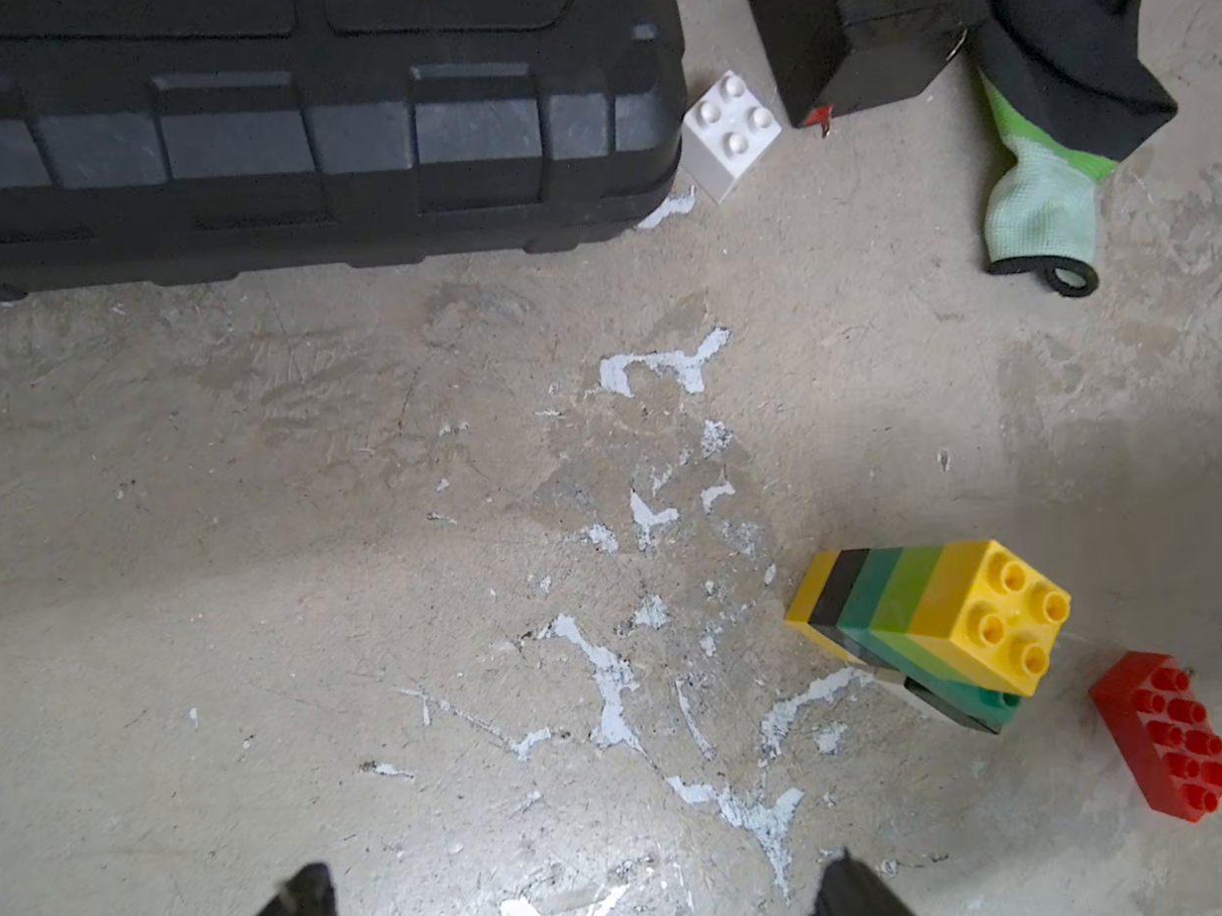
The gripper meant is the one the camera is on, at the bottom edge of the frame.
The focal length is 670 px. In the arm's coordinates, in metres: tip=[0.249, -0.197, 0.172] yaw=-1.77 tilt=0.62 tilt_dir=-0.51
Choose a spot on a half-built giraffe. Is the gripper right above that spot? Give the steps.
Half-built giraffe: pixel (934, 621)
Where the gripper would land: (501, 720)
Error right in the picture: about 0.120 m
Error up in the picture: about 0.036 m
Picture right, in the arm's axes = (cos(yaw), sin(yaw)) = (cos(-1.77), sin(-1.77)) = (-0.198, -0.980)
Picture up, in the arm's axes = (-sin(yaw), cos(yaw)) = (0.980, -0.198)
Move = error right * picture right + error up * picture up = 0.120 * (-0.198, -0.980) + 0.036 * (0.980, -0.198) = (0.012, -0.125) m
Target = tip + move = (0.249, -0.197) + (0.012, -0.125) = (0.261, -0.322) m
Distance to move = sqrt(0.012^2 + (-0.125)^2) = 0.126 m
Lined up (within 0.02 m)? 0.126 >= 0.02, so no
